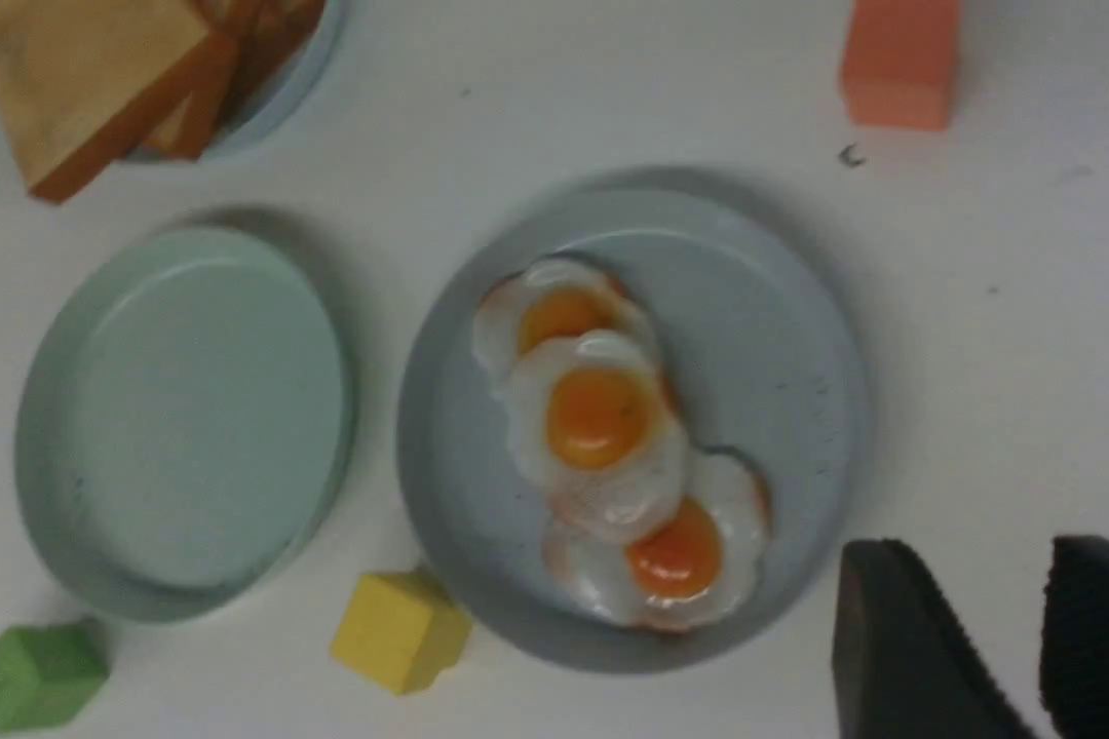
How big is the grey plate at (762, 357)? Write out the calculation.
True span ≈ 18.2 cm
Edge pixels: (550, 661), (704, 199)
Span in the image = √((704 − 550)² + (661 − 199)²) = 487 px
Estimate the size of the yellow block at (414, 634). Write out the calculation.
True span ≈ 4.7 cm
Edge pixels: (351, 600), (457, 658)
Span in the image = √((457 − 351)² + (658 − 600)²) = 121 px
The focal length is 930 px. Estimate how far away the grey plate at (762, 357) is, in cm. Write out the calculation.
Depth = focal length × true span / span in the image = 930 × 18.2 / 487 = 34.8 cm
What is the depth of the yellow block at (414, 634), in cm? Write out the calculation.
Depth = focal length × true span / span in the image = 930 × 4.7 / 121 = 36.1 cm
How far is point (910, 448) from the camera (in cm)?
32.4
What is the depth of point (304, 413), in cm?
41.5
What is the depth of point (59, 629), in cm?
42.8
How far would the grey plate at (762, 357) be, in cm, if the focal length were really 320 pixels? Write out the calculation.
Depth = focal length × true span / span in the image = 320 × 18.2 / 487 = 12.0 cm
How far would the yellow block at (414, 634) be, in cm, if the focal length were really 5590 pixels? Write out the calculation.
Depth = focal length × true span / span in the image = 5590 × 4.7 / 121 = 217.1 cm
